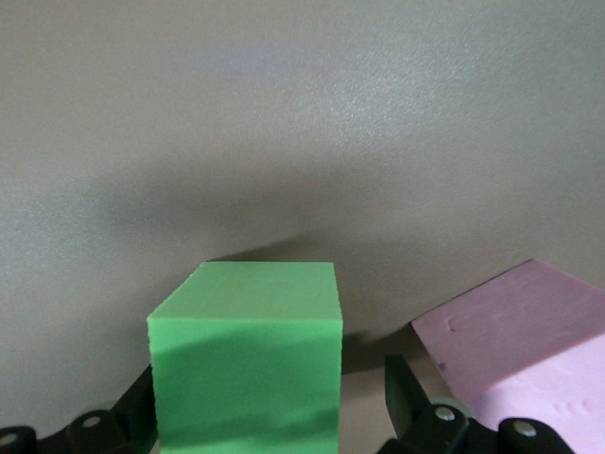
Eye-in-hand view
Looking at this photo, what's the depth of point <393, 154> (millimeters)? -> Around 155 millimeters
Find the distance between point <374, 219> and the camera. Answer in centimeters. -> Around 16 centimeters
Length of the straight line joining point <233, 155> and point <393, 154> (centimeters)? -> Around 7 centimeters
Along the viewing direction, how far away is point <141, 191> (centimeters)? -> Around 16 centimeters
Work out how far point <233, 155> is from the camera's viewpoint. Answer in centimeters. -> Around 16 centimeters
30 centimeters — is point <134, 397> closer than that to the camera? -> Yes
